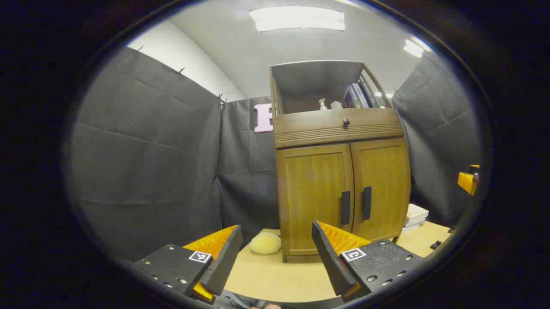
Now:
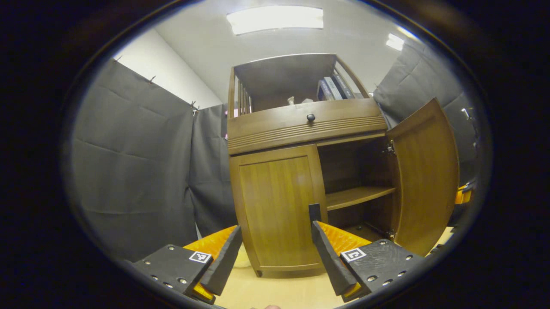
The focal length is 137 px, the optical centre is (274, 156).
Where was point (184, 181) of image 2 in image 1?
[213, 170]
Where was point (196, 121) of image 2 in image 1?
[224, 113]
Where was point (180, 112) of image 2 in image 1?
[208, 104]
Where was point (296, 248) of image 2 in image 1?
hidden
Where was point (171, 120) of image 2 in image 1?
[201, 111]
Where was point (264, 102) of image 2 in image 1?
[294, 101]
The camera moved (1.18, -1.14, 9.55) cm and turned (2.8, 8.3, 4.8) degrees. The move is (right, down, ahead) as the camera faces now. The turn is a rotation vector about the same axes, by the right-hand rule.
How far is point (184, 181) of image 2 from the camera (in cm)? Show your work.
In image 1: (213, 170)
Lens distortion: too large to triangulate
Depth by eye ≈ 82.8 cm
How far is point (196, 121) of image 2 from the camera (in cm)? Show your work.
In image 1: (224, 113)
Lens distortion: too large to triangulate
Depth by eye ≈ 108.5 cm
